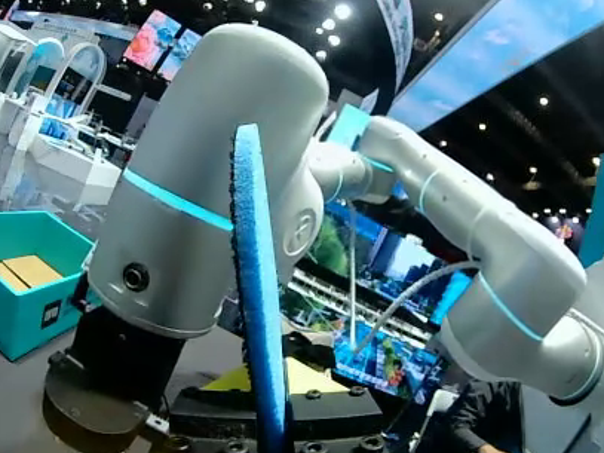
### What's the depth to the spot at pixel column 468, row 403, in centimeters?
About 104.9 centimeters from the camera.

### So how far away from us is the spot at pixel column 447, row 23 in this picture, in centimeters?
It's about 380.0 centimeters away.

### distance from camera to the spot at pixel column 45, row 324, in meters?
Looks like 0.405 meters.

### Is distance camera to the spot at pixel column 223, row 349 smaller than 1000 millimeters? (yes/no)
Yes.

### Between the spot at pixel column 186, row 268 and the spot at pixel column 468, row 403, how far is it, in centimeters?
About 138.7 centimeters, straight-line.

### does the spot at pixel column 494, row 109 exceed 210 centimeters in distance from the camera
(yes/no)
Yes.

